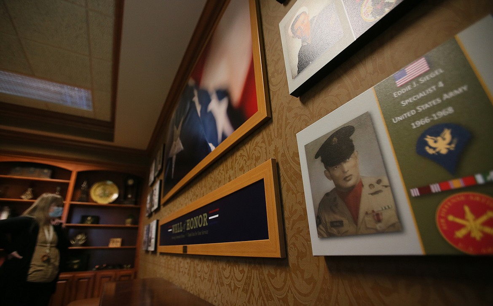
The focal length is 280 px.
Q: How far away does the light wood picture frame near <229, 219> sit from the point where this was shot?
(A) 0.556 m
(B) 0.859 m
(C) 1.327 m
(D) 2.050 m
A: (C) 1.327 m
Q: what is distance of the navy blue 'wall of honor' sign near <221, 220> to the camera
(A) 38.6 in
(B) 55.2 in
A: (B) 55.2 in
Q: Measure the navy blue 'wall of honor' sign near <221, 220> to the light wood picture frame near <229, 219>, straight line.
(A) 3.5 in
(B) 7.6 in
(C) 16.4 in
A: (A) 3.5 in
